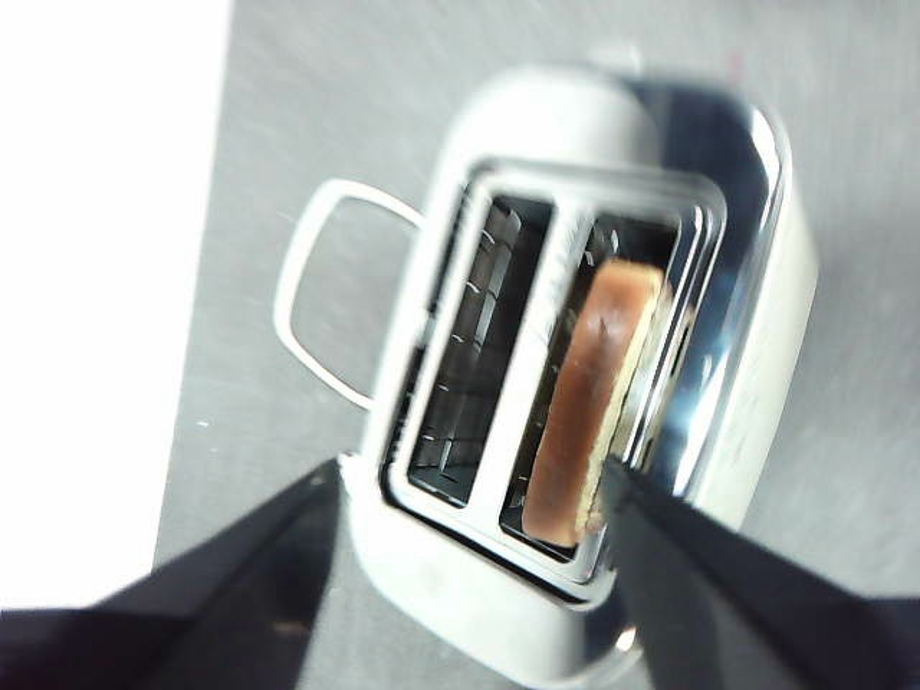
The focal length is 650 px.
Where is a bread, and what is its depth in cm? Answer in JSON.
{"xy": [597, 404], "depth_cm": 23.3}
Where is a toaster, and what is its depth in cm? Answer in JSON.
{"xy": [748, 361], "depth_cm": 25.8}
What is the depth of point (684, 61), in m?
0.445
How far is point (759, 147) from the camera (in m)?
0.243
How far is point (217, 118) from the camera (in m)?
0.702
